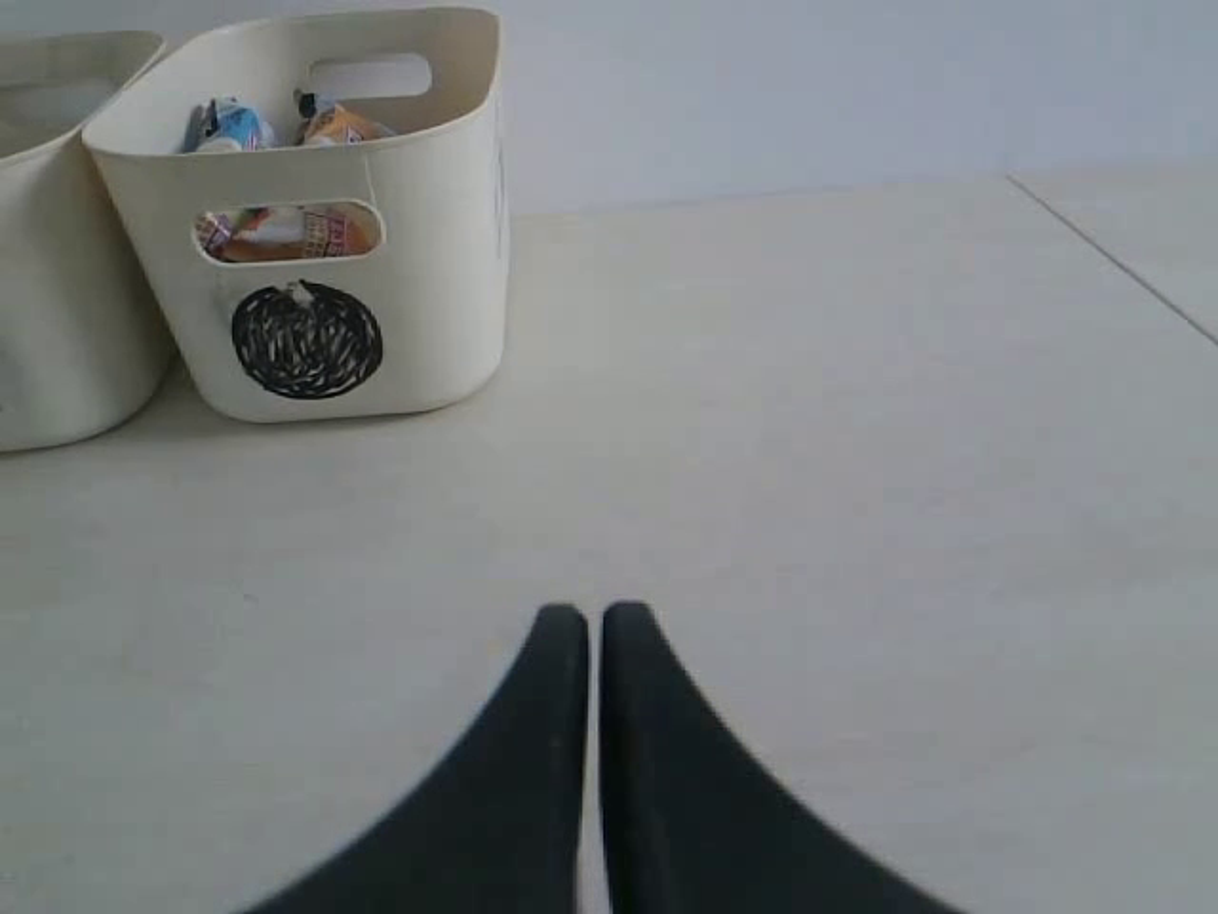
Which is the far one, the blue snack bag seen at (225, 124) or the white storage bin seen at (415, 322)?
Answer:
The blue snack bag
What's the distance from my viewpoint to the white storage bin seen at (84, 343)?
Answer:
45.0 cm
